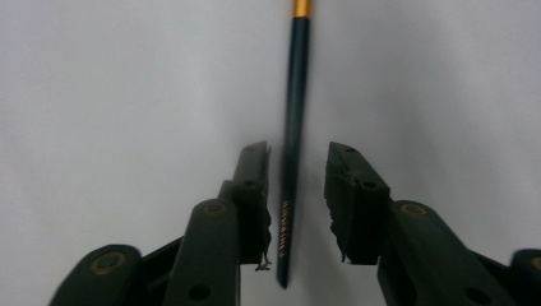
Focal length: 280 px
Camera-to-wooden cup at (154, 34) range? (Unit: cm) can't see any wooden cup
